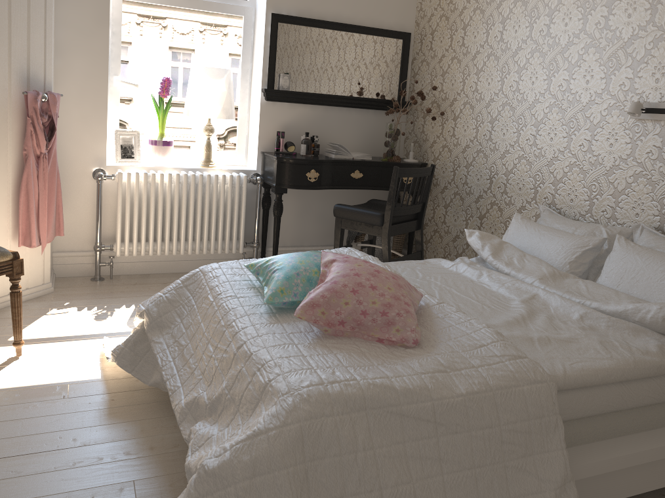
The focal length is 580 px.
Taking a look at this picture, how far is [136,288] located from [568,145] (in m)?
2.53

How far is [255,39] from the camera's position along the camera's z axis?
3874mm

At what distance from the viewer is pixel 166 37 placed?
12.1 ft

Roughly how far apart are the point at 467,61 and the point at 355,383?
274 cm

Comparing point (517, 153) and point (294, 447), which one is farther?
point (517, 153)

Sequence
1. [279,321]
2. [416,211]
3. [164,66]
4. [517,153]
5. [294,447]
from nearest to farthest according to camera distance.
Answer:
[294,447] < [279,321] < [517,153] < [416,211] < [164,66]

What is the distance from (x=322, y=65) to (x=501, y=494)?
311 centimetres

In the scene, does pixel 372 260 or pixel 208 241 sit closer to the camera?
pixel 372 260

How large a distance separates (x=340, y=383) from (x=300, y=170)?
2347 mm

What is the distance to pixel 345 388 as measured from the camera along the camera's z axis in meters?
1.36

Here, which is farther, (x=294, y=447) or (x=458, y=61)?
(x=458, y=61)

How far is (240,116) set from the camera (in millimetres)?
3995

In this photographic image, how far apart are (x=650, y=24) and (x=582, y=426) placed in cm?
175

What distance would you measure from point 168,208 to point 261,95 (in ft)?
3.16

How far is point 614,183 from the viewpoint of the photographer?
8.54 ft

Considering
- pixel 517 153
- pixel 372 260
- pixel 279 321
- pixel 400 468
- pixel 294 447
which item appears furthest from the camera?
pixel 517 153

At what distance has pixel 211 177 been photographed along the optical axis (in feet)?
12.0

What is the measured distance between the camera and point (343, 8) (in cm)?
384

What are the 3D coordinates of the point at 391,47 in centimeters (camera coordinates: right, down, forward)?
(43, -145, 405)

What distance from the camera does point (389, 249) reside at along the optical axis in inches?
128

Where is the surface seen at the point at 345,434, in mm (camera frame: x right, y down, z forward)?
(28, 400, 1302)

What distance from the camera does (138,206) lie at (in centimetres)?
365

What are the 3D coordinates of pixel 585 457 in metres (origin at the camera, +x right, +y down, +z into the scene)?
(0.67, 0.55, 1.59)
